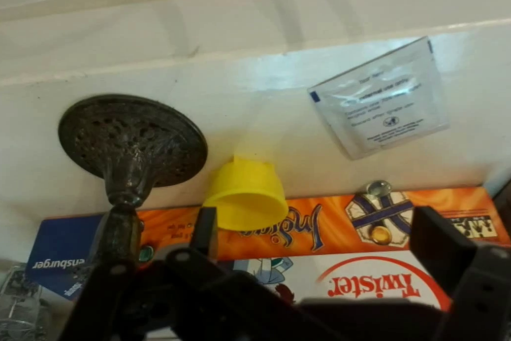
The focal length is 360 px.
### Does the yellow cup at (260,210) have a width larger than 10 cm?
nope

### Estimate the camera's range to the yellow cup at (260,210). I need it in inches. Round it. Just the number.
10

